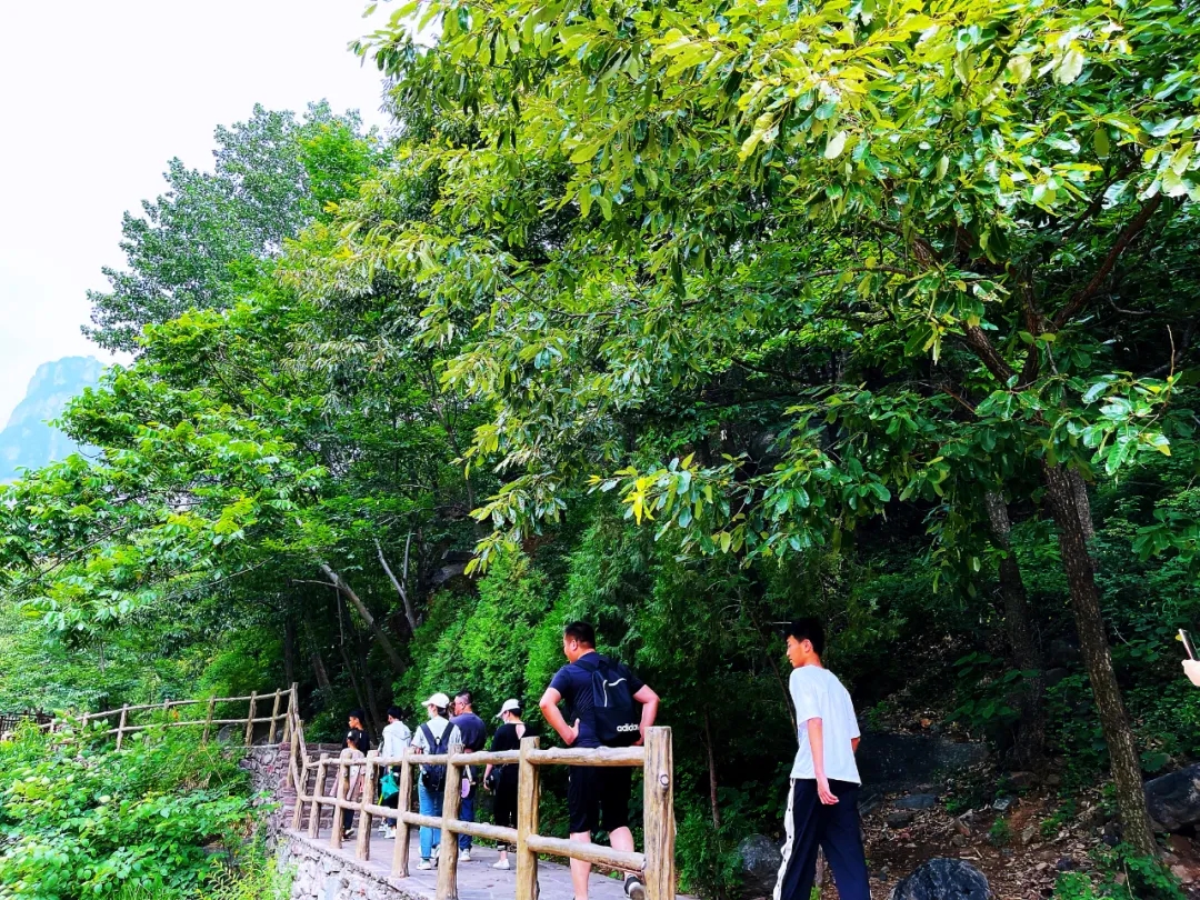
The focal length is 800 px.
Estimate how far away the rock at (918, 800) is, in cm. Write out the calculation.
Opposite edges: (895, 803), (936, 800)
True size: about 38.8 cm
Size in the image = sqrt((936 - 895)^2 + (803 - 800)^2) = 41 px
Distance from the camera = focal length * true size / size in the image = 800 * 38.8 / 41 = 757.1 cm
